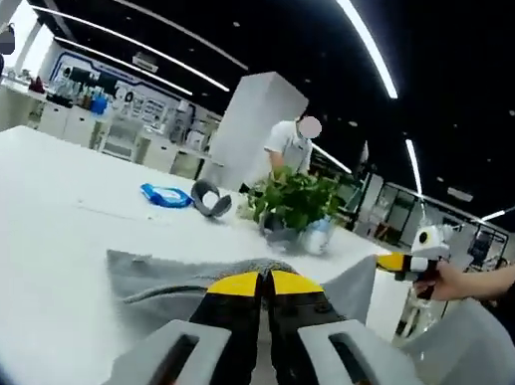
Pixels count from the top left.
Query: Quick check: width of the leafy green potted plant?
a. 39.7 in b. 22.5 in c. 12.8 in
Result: c. 12.8 in
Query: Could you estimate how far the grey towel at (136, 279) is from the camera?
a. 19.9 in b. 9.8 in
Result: b. 9.8 in
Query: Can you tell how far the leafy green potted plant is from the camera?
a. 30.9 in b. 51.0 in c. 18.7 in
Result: a. 30.9 in
